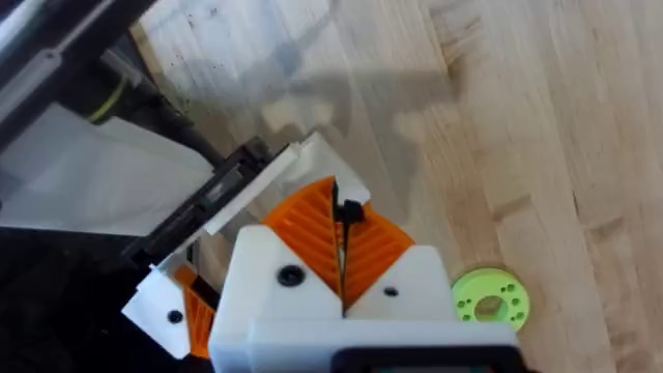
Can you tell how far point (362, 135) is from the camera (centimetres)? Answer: 40.3 centimetres
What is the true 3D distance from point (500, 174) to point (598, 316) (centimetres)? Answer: 21.7 centimetres
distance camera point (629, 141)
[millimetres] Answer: 398 millimetres
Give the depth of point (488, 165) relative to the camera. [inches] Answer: 16.0 inches
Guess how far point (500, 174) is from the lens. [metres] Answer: 0.410 metres
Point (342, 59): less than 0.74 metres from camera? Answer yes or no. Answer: yes
